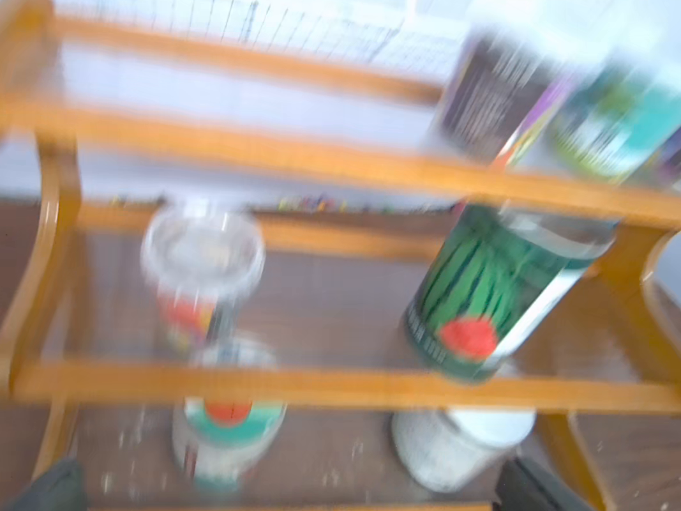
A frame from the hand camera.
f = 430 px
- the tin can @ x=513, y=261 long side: 5 in
